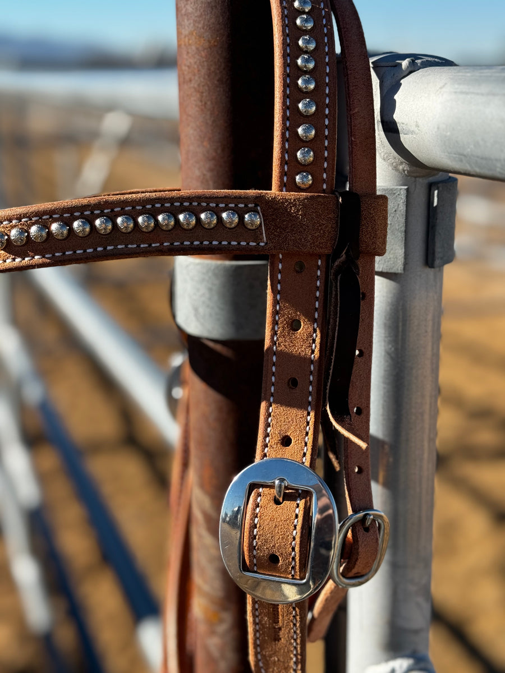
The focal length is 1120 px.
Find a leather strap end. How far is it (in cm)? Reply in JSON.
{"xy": [373, 224], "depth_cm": 49.3}
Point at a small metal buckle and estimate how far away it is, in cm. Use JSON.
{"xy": [317, 529], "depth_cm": 49.6}
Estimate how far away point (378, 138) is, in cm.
50.4
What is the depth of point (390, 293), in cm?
52.6
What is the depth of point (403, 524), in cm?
54.6
